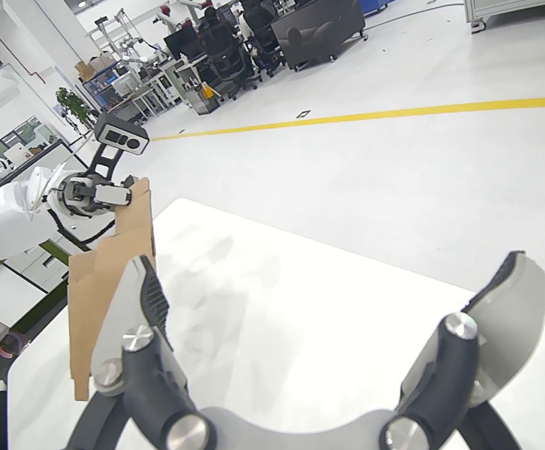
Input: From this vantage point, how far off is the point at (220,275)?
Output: 53.6 centimetres
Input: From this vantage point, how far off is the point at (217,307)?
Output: 48.1 centimetres
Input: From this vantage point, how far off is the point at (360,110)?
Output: 222.4 centimetres
